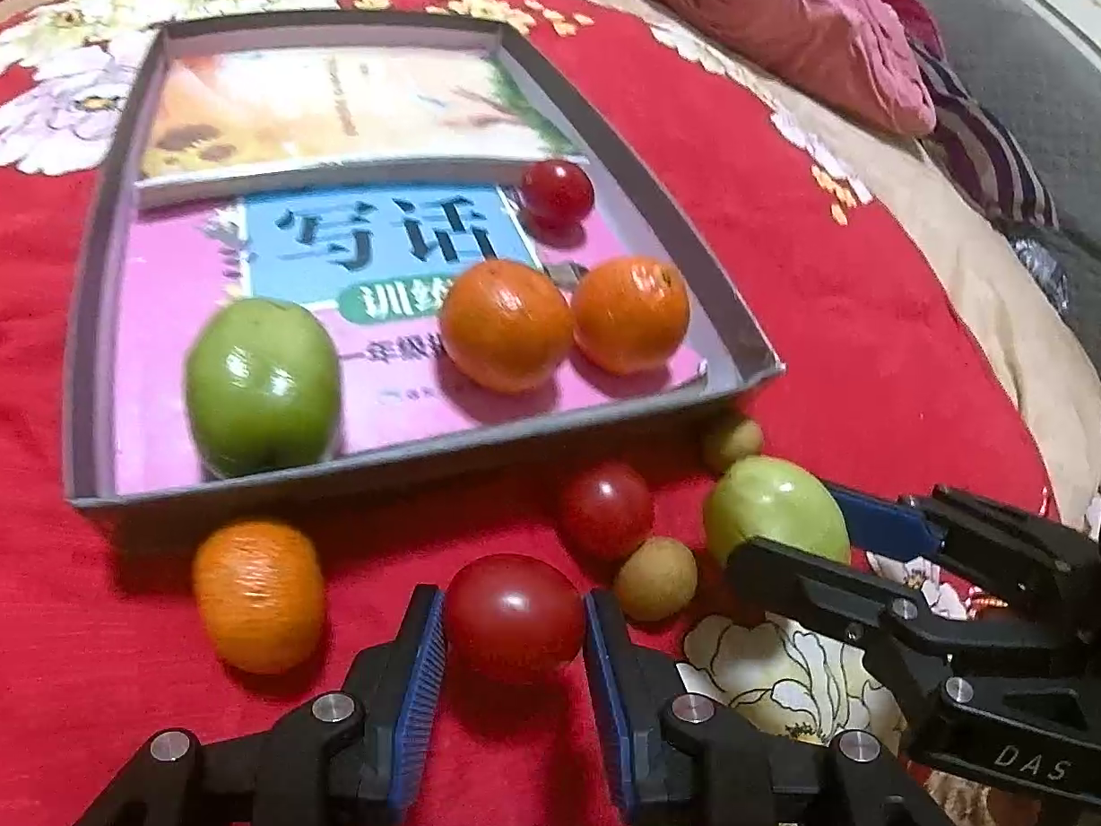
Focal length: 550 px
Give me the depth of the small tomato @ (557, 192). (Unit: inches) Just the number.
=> 8.3
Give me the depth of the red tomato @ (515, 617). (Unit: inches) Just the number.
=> 4.2
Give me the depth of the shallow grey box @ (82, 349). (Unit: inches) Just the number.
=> 4.5
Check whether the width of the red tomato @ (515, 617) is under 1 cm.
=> No.
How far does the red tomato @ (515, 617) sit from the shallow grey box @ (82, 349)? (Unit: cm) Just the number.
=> 13.5
